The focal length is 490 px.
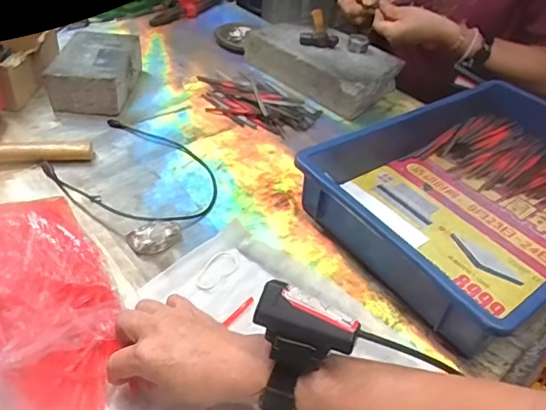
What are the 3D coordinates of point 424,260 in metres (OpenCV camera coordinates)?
(0.142, 0.052, 0.465)

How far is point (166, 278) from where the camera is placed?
508mm

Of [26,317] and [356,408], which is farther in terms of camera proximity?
[26,317]

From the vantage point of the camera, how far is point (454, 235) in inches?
23.55

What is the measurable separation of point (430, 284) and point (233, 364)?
210mm

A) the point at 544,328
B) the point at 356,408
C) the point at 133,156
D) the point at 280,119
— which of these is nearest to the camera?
the point at 356,408

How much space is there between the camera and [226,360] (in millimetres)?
358

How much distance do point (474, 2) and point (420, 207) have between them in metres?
0.49

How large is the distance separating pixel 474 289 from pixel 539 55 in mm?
547

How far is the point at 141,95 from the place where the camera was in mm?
775

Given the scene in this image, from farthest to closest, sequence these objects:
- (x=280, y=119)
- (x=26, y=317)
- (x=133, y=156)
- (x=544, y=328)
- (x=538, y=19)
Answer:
(x=538, y=19), (x=280, y=119), (x=133, y=156), (x=544, y=328), (x=26, y=317)

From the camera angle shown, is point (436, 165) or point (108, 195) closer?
point (108, 195)

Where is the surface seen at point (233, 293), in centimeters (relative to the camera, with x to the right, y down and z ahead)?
(-4.0, 9.0, 50.2)

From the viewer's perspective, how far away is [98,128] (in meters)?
0.68

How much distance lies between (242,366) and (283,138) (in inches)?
17.11

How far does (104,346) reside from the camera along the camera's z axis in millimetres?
419

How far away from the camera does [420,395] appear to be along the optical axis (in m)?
0.31

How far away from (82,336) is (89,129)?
360 mm

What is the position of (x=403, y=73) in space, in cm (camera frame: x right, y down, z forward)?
(27.0, -27.3, 102.2)

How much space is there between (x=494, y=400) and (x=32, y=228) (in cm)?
38.8

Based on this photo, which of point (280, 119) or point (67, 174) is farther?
point (280, 119)

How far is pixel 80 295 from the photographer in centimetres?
41.9

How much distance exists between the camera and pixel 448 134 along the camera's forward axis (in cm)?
74.0
